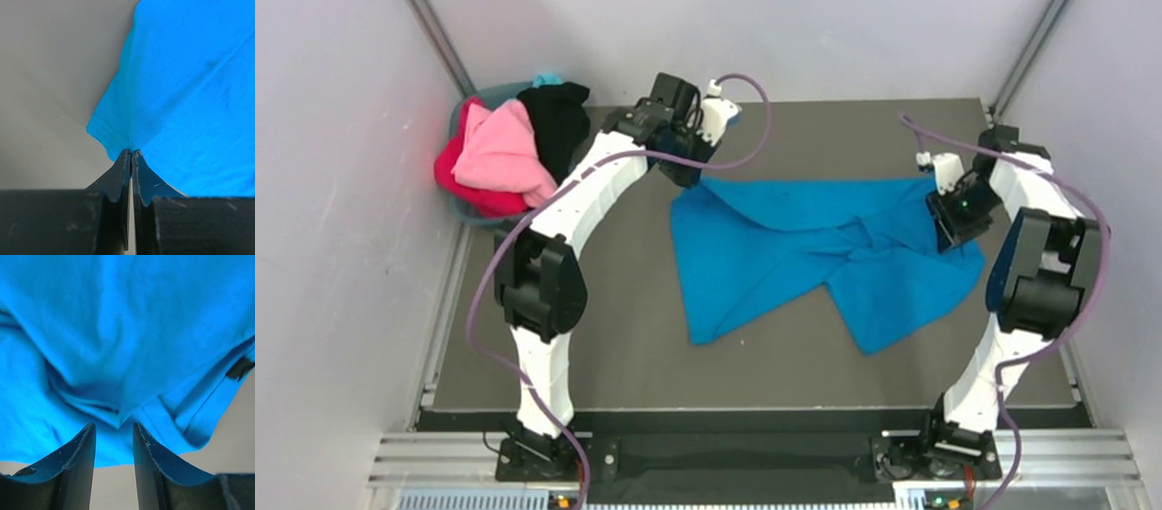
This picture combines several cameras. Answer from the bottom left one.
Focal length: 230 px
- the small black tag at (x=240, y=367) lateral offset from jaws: right by 8.3 centimetres
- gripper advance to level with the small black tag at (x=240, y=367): 3.1 centimetres
